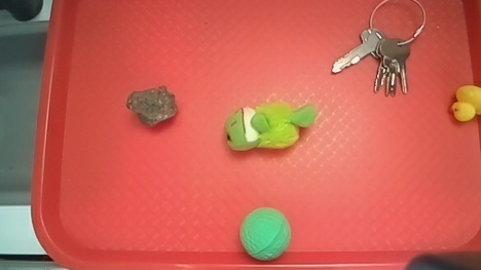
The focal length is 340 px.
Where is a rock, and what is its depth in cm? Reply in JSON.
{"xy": [151, 105], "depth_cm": 27.3}
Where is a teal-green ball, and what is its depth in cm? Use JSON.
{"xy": [264, 233], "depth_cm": 25.7}
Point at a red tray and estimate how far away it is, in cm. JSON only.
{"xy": [77, 225], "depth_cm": 28.0}
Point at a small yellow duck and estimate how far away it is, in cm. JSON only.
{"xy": [473, 103], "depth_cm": 29.6}
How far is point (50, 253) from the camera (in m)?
0.261
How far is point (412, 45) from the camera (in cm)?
31.5
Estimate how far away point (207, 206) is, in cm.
28.6
